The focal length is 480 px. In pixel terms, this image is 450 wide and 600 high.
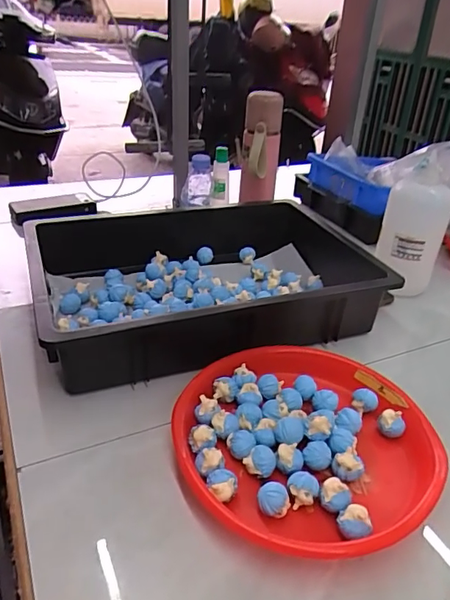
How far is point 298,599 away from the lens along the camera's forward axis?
0.360 m

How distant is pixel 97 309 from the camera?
62.0 cm

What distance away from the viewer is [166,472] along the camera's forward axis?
1.493 ft

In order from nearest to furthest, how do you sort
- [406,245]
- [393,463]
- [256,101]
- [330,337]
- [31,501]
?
[31,501], [393,463], [330,337], [406,245], [256,101]

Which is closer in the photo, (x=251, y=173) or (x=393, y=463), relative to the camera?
(x=393, y=463)

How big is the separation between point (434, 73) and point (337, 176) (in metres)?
1.624

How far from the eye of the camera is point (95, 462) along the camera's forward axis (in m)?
0.462

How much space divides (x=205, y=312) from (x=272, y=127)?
427 millimetres

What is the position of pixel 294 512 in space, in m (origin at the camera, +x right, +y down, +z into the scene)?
(0.061, 0.186, 0.419)

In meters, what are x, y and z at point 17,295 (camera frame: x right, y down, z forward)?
(-0.303, -0.007, 0.696)

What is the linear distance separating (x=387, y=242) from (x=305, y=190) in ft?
1.140

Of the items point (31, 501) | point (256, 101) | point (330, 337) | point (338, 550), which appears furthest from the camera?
point (256, 101)

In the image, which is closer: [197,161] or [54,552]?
[54,552]

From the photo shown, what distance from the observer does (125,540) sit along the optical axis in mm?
392

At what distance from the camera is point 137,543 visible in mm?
392

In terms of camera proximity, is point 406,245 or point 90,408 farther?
point 406,245

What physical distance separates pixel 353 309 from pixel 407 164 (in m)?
0.475

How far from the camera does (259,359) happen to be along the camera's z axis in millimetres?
564

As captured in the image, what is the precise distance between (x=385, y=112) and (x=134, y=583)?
2.675 meters

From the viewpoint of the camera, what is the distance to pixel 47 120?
7.822 feet

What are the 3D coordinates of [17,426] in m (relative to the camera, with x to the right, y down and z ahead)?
(-0.217, 0.131, 0.498)

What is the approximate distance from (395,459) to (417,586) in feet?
0.411

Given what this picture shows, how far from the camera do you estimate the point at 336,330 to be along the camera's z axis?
63.1 cm
